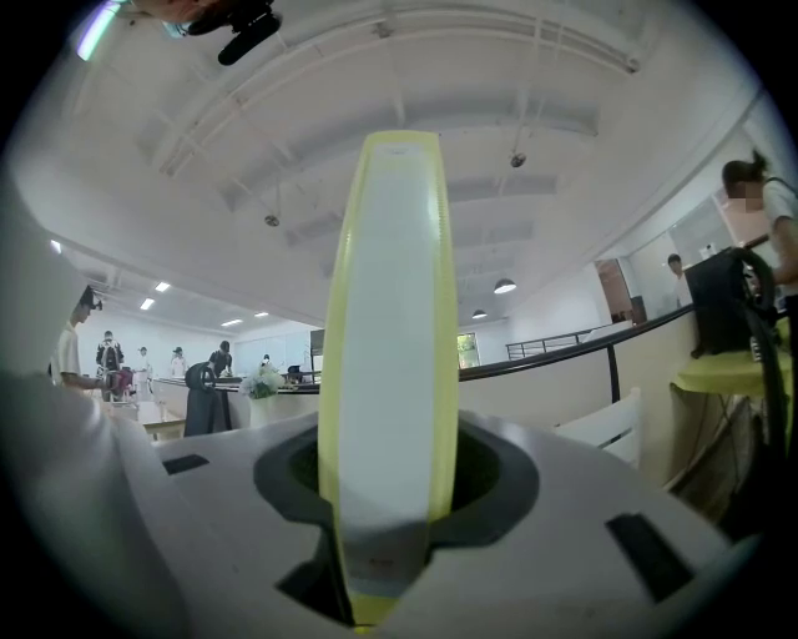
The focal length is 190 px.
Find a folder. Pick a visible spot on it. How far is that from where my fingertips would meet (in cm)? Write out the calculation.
Where the fingertips would meet: pixel (388, 403), depth ~ 10.7 cm
Folder: pixel (382, 376), depth ~ 5.7 cm
Forward = object depth - fingertip depth = 5.7 - 10.7 = -5.0 cm
Right of the fingertips ~ 0.1 cm
Down from the fingertips ~ -3.4 cm
Straight-line distance = sqrt(forward**2 + right**2 + down**2) = sqrt((-5.0)**2 + 0.1**2 + (-3.4)**2) = 6.0 cm
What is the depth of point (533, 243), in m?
3.727
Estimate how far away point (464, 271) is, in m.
5.089
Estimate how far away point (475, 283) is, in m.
5.388
